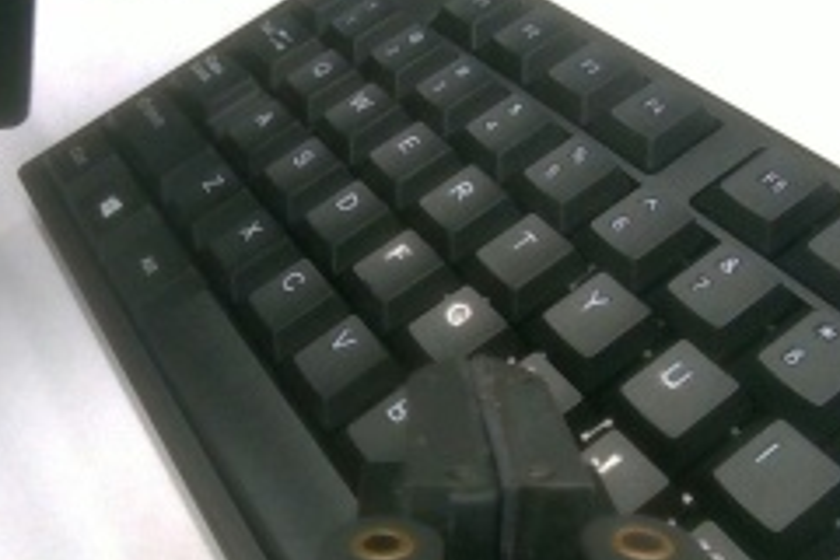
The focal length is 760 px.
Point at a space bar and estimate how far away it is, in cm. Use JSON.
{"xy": [285, 488], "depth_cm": 12.7}
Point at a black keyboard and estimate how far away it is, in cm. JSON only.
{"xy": [421, 183], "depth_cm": 15.6}
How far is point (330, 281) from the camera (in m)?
0.15
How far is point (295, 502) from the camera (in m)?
0.13
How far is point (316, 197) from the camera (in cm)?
16.2
